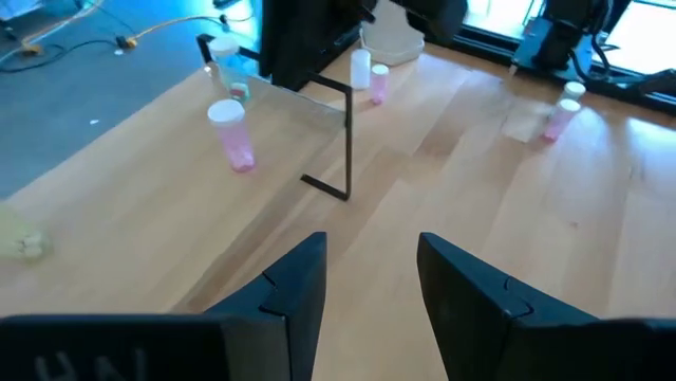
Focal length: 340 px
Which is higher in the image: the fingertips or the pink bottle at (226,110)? the pink bottle at (226,110)
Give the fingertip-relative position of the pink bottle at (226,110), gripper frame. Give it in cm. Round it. left by 10 centimetres, up by 3 centimetres, forward by 18 centimetres
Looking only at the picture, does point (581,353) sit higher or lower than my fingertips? lower
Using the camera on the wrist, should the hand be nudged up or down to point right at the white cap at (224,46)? up
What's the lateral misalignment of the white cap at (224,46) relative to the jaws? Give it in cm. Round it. left by 12 centimetres
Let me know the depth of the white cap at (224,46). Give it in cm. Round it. ~32 centimetres
